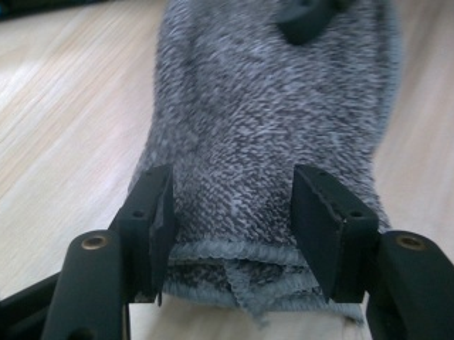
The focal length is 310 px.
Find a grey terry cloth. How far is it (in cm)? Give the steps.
Pixel: (270, 105)
Endpoints: (147, 147), (370, 161)
Size in pixels = √((370 - 147)² + (161 - 147)²) = 223 px
Actual size ≈ 7.6 cm
Distance = focal length × actual size / size in pixels = 310 × 7.6 / 223 = 10.6 cm
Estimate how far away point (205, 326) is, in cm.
11.7
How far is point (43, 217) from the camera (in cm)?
12.8
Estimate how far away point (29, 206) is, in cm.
12.9
